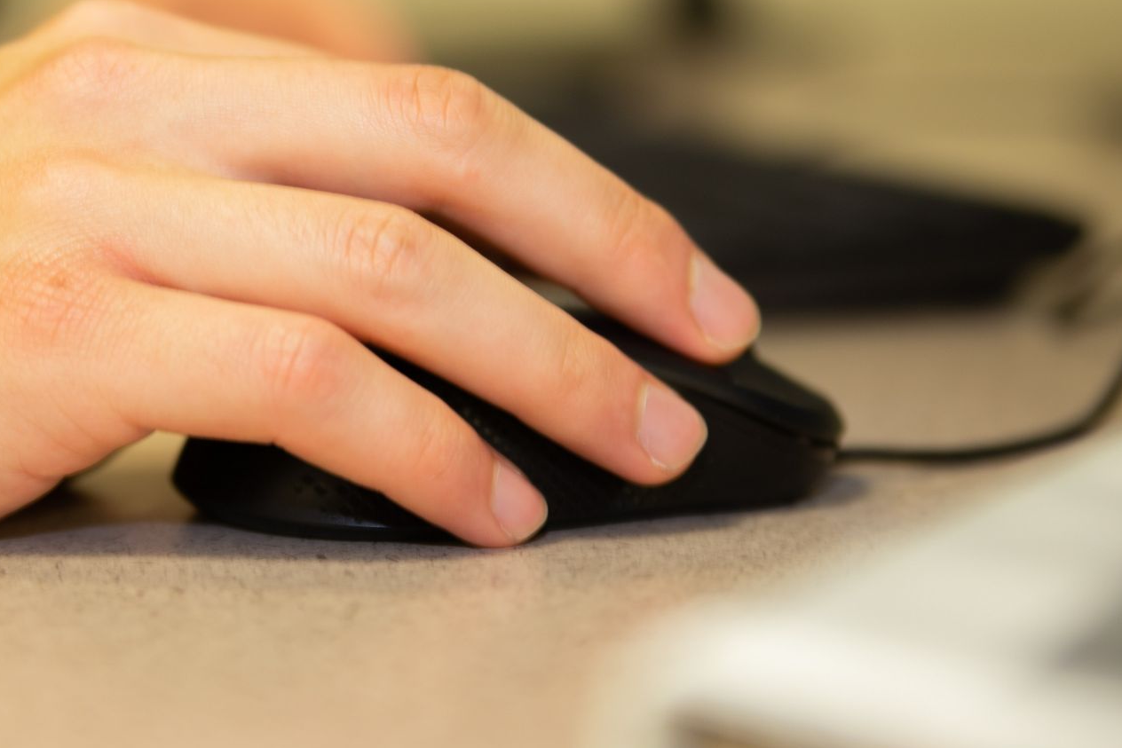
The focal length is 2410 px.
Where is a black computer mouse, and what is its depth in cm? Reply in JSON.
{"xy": [574, 492], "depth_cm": 43.1}
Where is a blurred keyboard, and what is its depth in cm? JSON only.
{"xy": [825, 222], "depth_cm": 57.6}
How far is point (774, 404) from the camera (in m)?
0.437
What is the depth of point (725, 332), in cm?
44.6
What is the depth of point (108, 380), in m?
0.418
